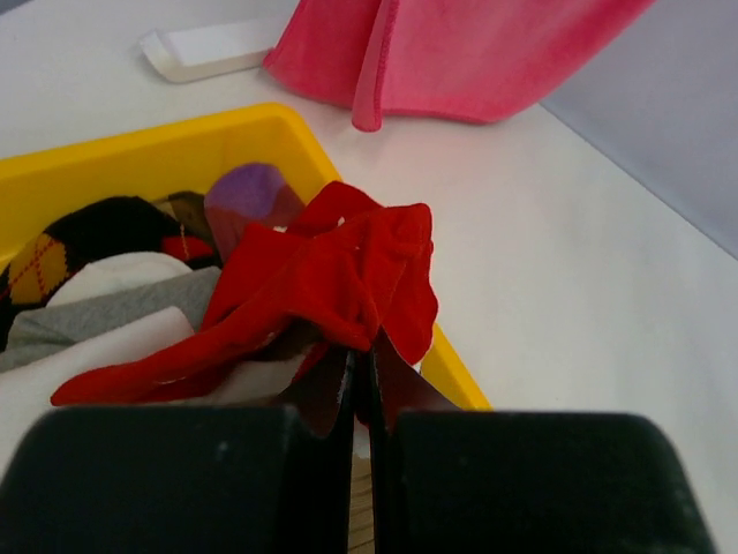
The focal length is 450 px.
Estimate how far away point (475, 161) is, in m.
0.452
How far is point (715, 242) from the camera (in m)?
0.608
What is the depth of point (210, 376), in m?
0.149
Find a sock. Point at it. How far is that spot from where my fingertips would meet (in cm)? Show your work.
Where the fingertips would meet: at (359, 335), depth ≈ 14.9 cm
Sock: at (251, 193), depth ≈ 31.1 cm
Forward = object depth − fingertip depth = 31.1 − 14.9 = 16.2 cm
Right of the fingertips ≈ -7.8 cm
Down from the fingertips ≈ -7.7 cm
Straight-line distance = √(forward² + right² + down²) = √(16.2² + (-7.8)² + (-7.7)²) = 19.6 cm
